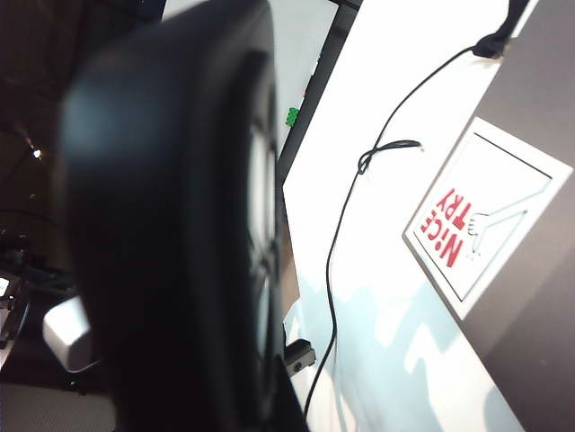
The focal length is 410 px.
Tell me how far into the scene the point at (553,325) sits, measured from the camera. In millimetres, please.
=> 166
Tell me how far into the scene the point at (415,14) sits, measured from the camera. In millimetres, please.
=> 471
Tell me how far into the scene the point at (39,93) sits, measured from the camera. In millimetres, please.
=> 3889
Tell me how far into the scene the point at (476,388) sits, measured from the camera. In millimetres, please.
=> 218
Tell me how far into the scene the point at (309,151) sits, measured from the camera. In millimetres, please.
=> 751
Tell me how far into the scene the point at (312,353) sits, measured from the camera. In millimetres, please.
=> 263
